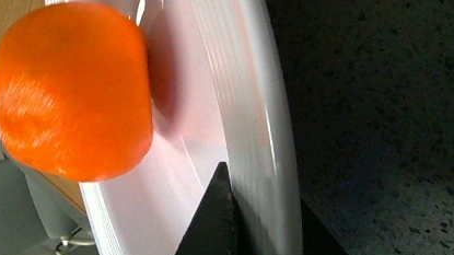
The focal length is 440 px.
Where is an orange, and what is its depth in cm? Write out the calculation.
Location: (70, 83)
Edge pixels: (66, 3), (75, 179)
Apparent size = sqrt((75 - 66)**2 + (179 - 3)**2) = 176 px
True size ~ 6.4 cm
Distance = focal length * true size / apparent size = 440 * 6.4 / 176 = 16.0 cm
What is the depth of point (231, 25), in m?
0.069
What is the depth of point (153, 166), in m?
0.200
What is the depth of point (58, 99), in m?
0.145
